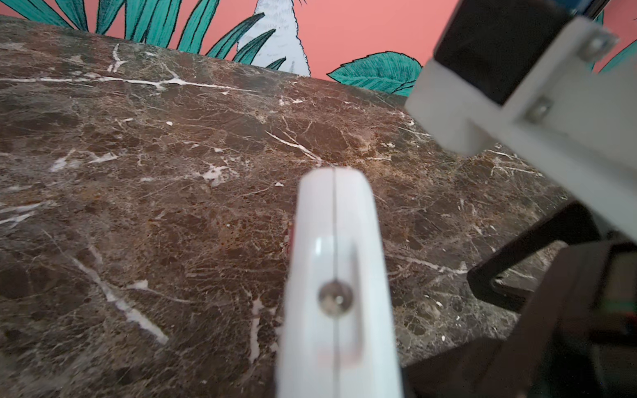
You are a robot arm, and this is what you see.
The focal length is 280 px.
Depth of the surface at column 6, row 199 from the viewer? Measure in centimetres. 21.2 cm
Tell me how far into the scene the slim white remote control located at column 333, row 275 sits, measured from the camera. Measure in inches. 2.7 in
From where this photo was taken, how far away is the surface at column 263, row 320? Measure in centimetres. 21.1 cm
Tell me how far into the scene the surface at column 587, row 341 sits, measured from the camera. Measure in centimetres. 5.2 cm
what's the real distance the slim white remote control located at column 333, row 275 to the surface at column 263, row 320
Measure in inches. 6.3 in
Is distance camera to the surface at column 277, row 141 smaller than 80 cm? yes
